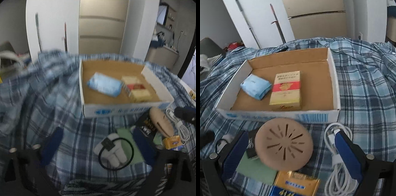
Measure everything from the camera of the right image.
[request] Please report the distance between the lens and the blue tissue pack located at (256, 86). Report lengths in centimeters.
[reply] 24.4
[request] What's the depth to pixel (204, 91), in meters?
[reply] 0.283
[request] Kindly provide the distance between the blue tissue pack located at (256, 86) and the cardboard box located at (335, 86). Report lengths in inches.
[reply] 6.4
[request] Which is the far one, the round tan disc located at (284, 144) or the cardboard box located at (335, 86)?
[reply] cardboard box
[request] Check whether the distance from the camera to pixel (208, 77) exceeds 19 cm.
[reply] Yes.
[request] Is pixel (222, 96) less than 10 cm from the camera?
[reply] No.
